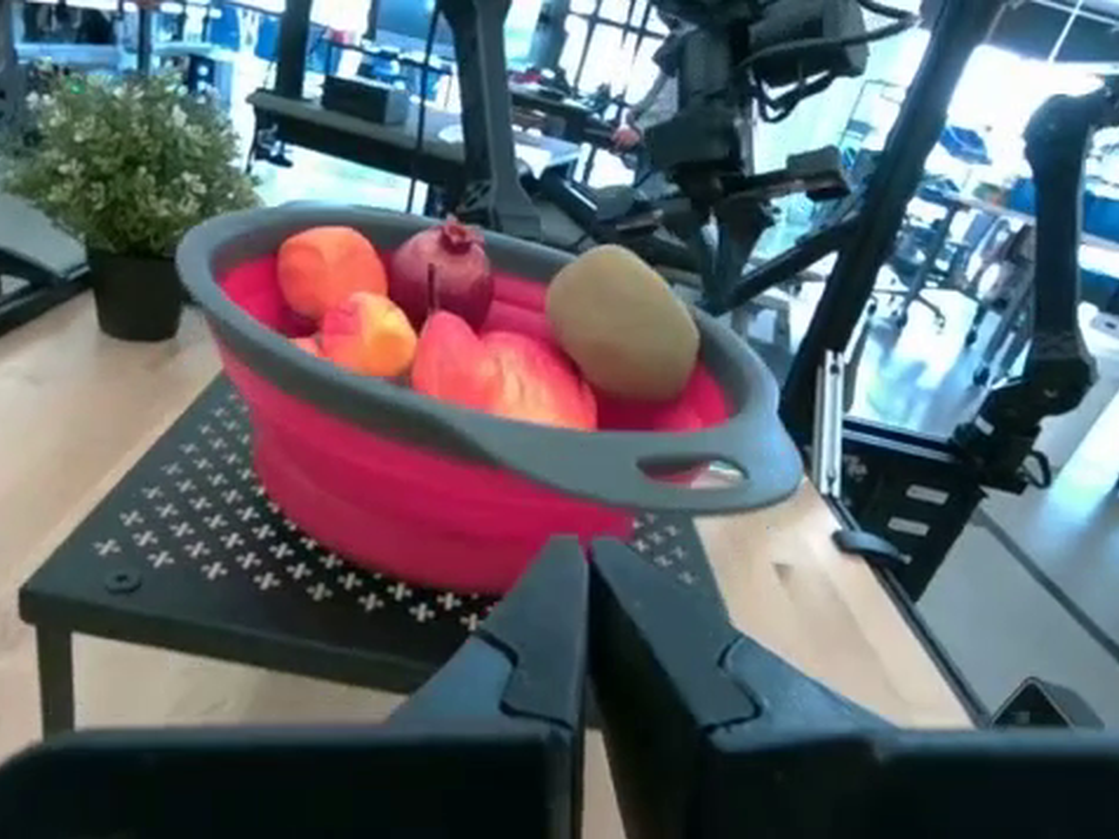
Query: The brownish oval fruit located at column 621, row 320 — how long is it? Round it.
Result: about 0.07 m
